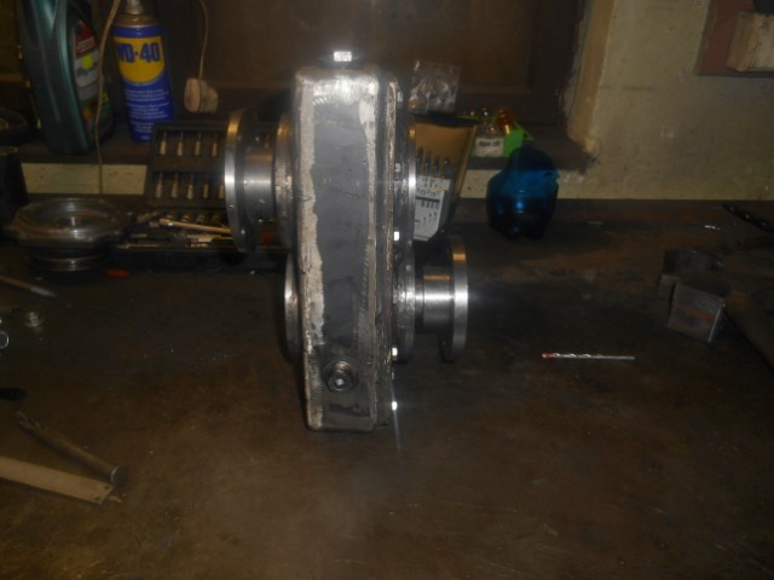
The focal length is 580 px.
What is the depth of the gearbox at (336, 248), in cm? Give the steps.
Edges: (248, 111), (371, 431)
True span ≈ 21.0 cm
Apparent span = √((371 − 248)² + (431 − 111)²) = 343 px
Depth = focal length × true span ÷ apparent span = 580 × 21.0 ÷ 343 = 35.5 cm
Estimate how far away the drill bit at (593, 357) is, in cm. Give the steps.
Edges: (541, 355), (635, 358)
True span ≈ 6.9 cm
Apparent span = √((635 − 541)² + (358 − 355)²) = 94 px
Depth = focal length × true span ÷ apparent span = 580 × 6.9 ÷ 94 = 42.6 cm
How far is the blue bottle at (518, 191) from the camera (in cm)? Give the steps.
Edges: (523, 144), (523, 238)
True span ≈ 10.7 cm
Apparent span = 238 − 144 = 94 px
Depth = focal length × true span ÷ apparent span = 580 × 10.7 ÷ 94 = 66.0 cm
